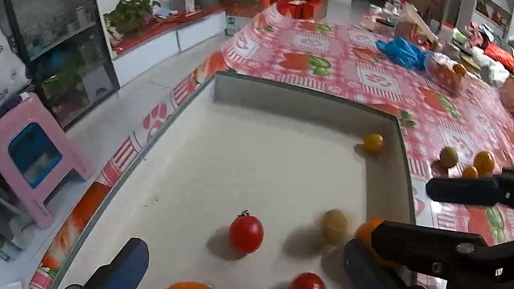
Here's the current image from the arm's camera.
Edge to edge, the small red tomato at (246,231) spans 0.023 meters.
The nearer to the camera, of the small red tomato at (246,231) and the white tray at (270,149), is the small red tomato.
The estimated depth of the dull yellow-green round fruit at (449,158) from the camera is 0.205 meters.
